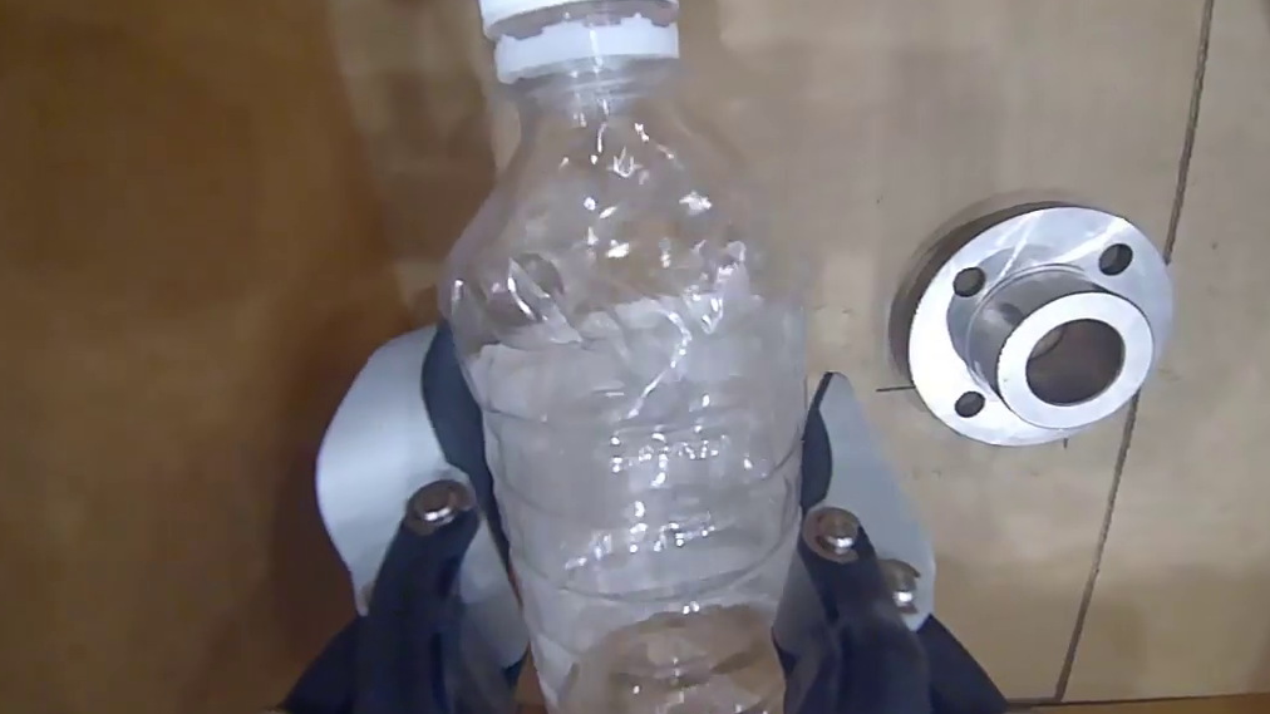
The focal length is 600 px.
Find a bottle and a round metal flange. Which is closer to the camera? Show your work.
Bottle: at (621, 309), depth ≈ 8.8 cm
Round metal flange: at (1005, 304), depth ≈ 12.9 cm
Compare the depths: 8.8 < 12.9
Closer: bottle
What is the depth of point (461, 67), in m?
0.13
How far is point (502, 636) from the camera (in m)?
0.09
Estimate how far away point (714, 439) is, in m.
0.10
